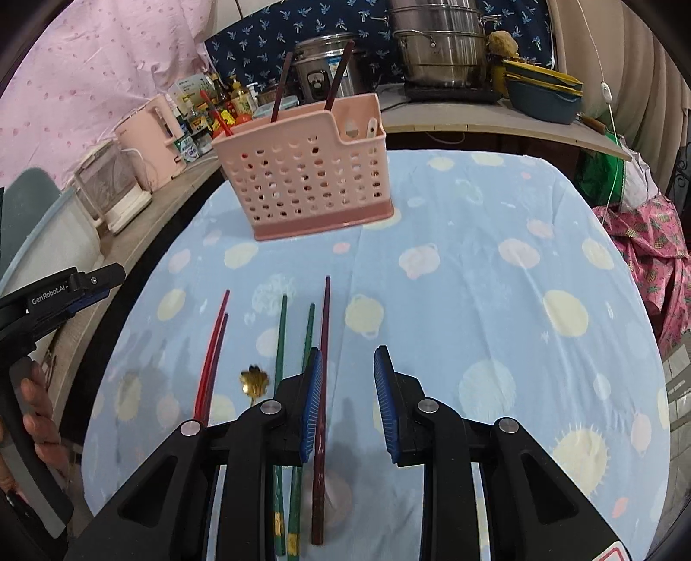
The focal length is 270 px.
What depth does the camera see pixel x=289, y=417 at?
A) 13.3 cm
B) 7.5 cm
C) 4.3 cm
B)
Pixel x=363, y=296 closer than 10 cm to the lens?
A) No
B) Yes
A)
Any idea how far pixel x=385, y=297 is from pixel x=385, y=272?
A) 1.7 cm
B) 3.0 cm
B)
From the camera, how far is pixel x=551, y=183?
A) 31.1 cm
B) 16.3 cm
A)
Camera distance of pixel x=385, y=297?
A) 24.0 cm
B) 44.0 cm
A)
